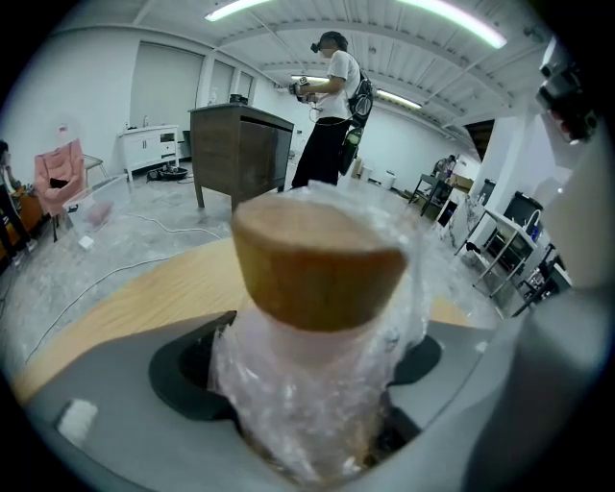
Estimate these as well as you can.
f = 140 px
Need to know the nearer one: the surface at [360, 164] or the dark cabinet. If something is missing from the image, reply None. It's the dark cabinet.
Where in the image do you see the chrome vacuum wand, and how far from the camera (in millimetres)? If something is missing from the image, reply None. None
